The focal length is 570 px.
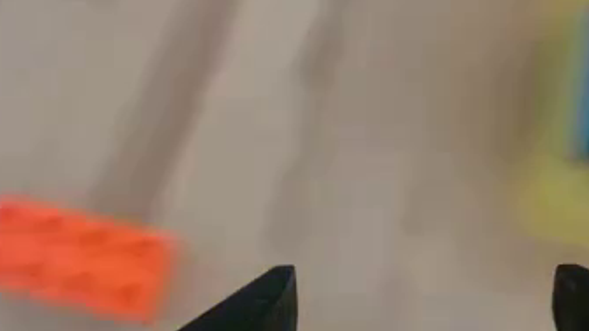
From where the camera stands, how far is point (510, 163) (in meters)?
0.242

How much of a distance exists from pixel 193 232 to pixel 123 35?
3.55 inches

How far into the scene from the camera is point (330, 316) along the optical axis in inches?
8.69

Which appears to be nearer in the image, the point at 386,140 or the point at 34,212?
the point at 34,212

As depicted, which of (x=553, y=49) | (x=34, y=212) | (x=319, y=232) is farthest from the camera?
(x=553, y=49)

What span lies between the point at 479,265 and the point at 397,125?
0.229 feet

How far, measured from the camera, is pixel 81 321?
218 millimetres

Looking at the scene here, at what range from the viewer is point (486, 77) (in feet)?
0.833

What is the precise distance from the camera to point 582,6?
0.872ft

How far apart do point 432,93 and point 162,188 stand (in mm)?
122

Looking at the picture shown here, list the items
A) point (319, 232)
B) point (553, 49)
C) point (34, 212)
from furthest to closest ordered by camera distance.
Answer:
point (553, 49), point (319, 232), point (34, 212)

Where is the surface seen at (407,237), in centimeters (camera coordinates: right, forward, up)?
(4.7, 23.1, -3.0)

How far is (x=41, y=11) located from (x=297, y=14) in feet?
0.350

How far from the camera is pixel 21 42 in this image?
25.0 cm

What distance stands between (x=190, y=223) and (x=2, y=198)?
71 mm

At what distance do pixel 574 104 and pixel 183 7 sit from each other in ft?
0.559

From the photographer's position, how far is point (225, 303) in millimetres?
88

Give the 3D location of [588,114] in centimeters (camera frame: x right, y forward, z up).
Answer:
(11.7, 21.4, 2.1)

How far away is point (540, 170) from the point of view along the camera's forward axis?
0.241 meters

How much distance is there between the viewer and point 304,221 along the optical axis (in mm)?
232

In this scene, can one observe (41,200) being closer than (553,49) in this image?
Yes

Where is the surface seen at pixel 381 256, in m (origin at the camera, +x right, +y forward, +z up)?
(0.036, 0.228, -0.037)

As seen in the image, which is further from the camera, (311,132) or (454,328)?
(311,132)
